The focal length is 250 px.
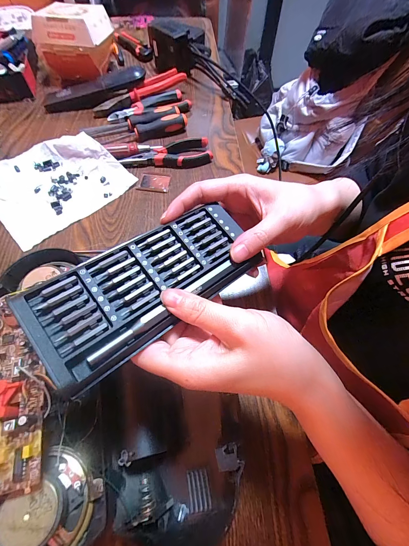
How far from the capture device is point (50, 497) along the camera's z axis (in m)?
0.183

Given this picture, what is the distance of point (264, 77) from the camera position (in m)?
1.435

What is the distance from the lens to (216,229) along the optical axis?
197mm

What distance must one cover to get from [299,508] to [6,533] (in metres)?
0.224

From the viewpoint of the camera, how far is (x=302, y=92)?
690mm

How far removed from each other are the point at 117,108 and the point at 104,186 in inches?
7.29

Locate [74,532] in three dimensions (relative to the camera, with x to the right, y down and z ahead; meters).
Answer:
(-0.096, 0.192, 0.187)

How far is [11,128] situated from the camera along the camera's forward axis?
45.8cm

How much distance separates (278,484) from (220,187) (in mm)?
264

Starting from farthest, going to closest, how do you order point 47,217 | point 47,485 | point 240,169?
point 240,169, point 47,217, point 47,485

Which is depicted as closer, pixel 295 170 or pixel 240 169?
pixel 240 169

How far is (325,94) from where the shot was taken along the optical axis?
0.666 m

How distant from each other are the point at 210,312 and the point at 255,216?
0.116 meters

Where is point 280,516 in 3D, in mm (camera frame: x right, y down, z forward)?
(66, 210, 217)

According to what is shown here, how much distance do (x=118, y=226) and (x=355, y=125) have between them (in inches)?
29.04

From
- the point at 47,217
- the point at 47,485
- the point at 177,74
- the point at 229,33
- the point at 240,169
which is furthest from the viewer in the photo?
the point at 229,33

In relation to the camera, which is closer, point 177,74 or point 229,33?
point 177,74

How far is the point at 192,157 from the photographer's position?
41.4 cm

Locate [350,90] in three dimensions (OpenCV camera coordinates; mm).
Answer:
(381, -474, 658)

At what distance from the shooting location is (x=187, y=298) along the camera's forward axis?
0.503ft

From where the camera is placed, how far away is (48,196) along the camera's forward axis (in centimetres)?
38.0

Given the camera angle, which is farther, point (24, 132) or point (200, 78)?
point (200, 78)

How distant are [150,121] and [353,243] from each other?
1.285ft
